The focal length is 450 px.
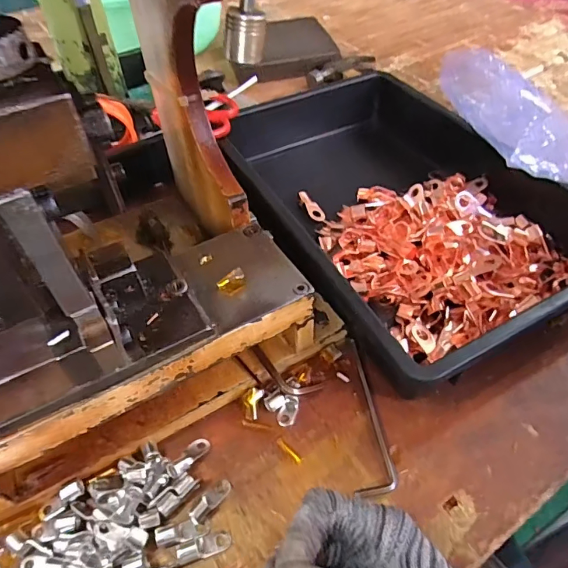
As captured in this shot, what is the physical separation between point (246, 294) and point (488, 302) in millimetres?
204

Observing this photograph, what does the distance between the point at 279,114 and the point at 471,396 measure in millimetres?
438

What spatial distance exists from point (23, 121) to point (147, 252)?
11.37 inches

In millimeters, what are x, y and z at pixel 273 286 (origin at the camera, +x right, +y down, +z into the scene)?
(-7, 1, 307)

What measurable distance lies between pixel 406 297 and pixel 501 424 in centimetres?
11.9

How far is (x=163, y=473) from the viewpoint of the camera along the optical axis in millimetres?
302

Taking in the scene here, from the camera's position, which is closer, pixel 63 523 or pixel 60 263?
pixel 60 263

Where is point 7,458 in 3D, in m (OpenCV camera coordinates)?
(-0.153, 0.096, 0.247)

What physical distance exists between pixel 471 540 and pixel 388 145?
459 mm

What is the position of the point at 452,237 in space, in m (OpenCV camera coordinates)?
(0.154, -0.042, 0.410)

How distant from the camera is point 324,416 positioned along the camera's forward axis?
0.334 meters

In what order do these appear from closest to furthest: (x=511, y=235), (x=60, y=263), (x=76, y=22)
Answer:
(x=60, y=263) < (x=511, y=235) < (x=76, y=22)

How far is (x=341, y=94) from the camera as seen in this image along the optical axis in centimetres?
57.8

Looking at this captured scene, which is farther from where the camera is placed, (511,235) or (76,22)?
(76,22)

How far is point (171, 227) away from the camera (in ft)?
1.482

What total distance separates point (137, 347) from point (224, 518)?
125 millimetres

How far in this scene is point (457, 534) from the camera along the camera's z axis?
278 millimetres

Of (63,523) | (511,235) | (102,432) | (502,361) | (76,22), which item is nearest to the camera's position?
(63,523)

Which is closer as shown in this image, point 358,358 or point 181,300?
point 181,300

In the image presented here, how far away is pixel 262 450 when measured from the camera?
317 millimetres

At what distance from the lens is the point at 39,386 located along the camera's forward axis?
23.5 centimetres

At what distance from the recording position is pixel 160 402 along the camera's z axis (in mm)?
328

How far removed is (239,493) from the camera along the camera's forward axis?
299 mm
